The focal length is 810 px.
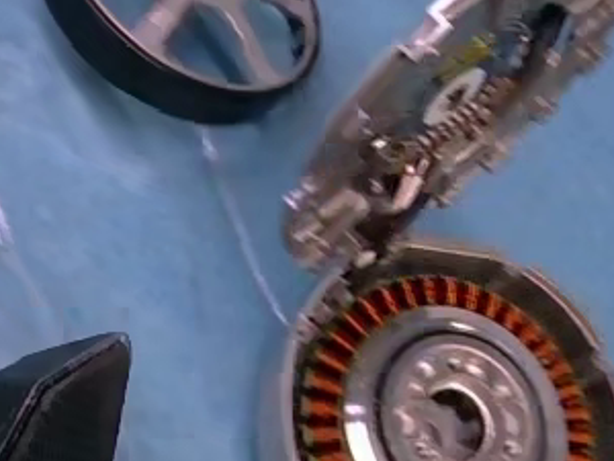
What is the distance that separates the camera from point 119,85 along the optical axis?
21.3 cm

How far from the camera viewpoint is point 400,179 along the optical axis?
161mm

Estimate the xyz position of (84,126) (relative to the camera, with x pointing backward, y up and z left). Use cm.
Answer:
(-20.7, 2.6, 5.6)

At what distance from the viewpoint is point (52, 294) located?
0.608ft

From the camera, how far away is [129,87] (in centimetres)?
21.2

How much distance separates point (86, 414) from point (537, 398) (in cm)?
13.4

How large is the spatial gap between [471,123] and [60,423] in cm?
10.7

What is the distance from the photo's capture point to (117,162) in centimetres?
20.6

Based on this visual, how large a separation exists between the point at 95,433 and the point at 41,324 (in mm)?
99

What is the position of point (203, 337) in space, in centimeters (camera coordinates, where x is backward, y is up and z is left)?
(-19.1, -2.6, 2.4)

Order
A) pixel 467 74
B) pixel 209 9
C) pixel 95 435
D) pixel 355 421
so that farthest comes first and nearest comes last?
pixel 209 9, pixel 355 421, pixel 467 74, pixel 95 435

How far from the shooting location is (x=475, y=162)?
0.17 meters

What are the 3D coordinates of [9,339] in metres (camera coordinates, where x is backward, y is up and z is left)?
(-0.177, -0.024, 0.065)

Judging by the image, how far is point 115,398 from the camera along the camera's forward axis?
3.78 inches

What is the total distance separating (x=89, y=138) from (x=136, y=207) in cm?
2.2

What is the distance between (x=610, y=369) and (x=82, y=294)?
13.0 centimetres

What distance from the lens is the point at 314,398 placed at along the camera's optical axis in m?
0.18

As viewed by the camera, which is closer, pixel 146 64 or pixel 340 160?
pixel 340 160

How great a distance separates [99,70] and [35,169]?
0.03 m

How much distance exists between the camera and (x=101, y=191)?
7.91 inches

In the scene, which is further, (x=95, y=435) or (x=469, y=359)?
(x=469, y=359)

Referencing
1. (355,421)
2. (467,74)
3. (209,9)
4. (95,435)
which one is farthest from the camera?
(209,9)

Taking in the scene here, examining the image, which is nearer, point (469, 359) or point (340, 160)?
point (340, 160)
